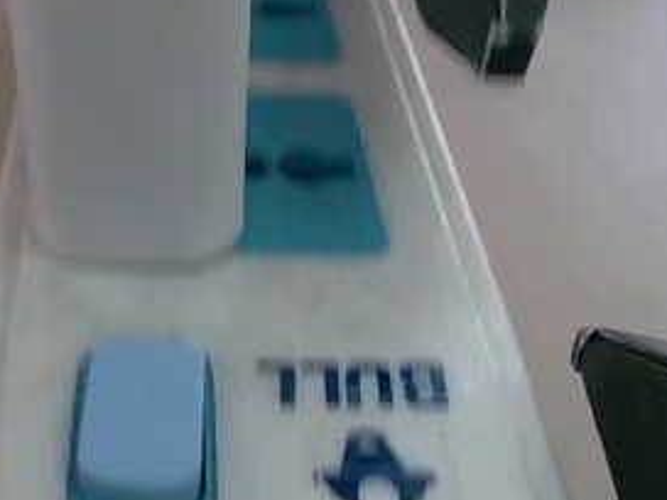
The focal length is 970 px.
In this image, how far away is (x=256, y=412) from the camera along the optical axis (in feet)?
0.29

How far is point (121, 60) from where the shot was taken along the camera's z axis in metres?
0.09

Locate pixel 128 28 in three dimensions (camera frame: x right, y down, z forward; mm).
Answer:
(-18, -20, 86)

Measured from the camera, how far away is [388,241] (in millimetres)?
106

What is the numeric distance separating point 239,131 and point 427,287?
0.03 metres

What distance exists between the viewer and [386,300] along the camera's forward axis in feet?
0.33

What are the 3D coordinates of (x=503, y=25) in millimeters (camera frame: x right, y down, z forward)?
(16, -22, 100)

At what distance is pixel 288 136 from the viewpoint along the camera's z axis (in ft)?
0.39

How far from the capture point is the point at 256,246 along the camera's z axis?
10.4 centimetres

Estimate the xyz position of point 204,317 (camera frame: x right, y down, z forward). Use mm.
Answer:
(-13, 7, 96)

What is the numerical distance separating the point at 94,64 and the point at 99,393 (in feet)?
0.10

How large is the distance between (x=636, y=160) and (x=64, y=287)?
13.0 centimetres

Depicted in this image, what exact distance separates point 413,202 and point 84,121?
0.04m

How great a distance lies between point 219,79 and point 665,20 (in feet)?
0.58

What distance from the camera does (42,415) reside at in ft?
0.27

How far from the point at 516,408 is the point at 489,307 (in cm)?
1.3

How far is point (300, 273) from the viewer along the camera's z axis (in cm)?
10.2

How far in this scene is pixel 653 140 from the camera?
200 millimetres
